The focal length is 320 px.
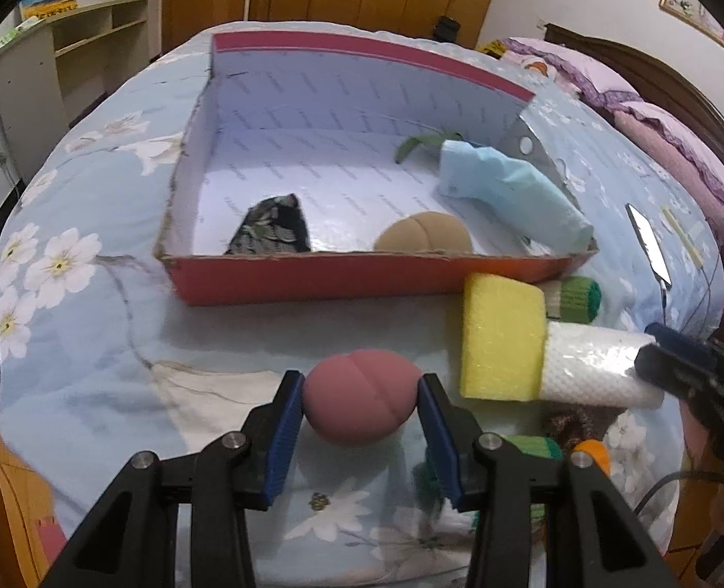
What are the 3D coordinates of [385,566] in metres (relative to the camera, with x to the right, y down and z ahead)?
(0.012, 0.127, 0.106)

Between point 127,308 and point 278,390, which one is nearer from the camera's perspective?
point 278,390

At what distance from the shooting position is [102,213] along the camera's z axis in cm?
15.9

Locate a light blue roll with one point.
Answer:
(511, 194)

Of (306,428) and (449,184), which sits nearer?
(306,428)

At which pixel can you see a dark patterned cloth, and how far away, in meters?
(274, 228), 0.147 meters

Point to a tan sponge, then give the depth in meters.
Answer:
(423, 235), 0.164 meters

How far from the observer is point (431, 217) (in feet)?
0.558

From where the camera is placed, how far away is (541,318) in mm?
161

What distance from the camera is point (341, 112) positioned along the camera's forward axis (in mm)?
236

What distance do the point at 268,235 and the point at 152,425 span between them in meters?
0.110

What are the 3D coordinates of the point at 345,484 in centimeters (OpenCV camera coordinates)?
(-0.8, 9.0, 13.0)

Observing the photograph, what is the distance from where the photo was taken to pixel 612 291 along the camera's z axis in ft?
0.733

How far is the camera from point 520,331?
154 mm

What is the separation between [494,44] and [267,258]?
2.656 meters

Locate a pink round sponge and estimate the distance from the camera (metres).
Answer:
(362, 398), 0.103 metres

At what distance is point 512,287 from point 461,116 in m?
0.187

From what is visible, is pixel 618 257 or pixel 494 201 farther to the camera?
pixel 618 257

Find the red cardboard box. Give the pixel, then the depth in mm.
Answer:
(320, 279), 149 mm

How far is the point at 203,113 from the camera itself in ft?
0.550

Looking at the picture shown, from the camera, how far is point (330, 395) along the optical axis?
0.343ft

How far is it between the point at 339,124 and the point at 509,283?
7.66 inches
